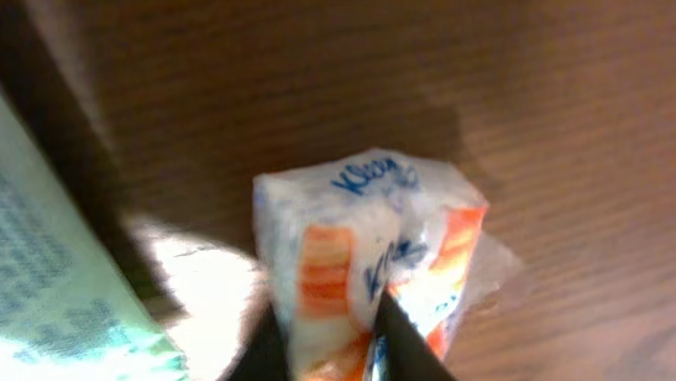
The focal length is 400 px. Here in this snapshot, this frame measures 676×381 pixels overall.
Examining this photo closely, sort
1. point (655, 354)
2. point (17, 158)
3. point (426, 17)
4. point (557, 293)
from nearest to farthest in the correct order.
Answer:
1. point (17, 158)
2. point (426, 17)
3. point (557, 293)
4. point (655, 354)

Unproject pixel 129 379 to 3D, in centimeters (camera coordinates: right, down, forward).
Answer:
(-4.8, 4.3, 9.0)

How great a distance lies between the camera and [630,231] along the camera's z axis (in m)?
0.14

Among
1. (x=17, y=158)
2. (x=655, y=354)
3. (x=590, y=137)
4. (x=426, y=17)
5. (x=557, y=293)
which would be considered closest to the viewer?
(x=17, y=158)

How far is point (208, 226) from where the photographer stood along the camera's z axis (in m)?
0.09

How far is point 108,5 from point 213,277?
64 mm

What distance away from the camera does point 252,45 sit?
7.9 centimetres

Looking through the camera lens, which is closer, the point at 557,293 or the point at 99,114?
the point at 99,114

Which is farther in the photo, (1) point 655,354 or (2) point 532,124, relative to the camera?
(1) point 655,354

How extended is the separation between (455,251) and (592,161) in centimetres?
5.4

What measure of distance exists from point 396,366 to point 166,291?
0.06 m

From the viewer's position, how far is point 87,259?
75mm

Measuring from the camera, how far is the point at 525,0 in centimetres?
9.0

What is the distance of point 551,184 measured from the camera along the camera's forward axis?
11.7cm

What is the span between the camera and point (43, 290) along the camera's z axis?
0.07 meters

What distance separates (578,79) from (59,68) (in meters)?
0.12

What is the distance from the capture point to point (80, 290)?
0.07 meters

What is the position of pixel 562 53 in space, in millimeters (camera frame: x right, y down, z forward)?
(55, -33, 99)

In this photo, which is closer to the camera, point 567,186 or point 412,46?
point 412,46

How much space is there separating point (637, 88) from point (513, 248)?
55 mm

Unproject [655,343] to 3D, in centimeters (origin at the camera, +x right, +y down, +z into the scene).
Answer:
(13.5, 6.5, 17.4)

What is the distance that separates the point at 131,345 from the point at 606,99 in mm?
132

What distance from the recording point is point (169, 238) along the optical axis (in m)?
0.09
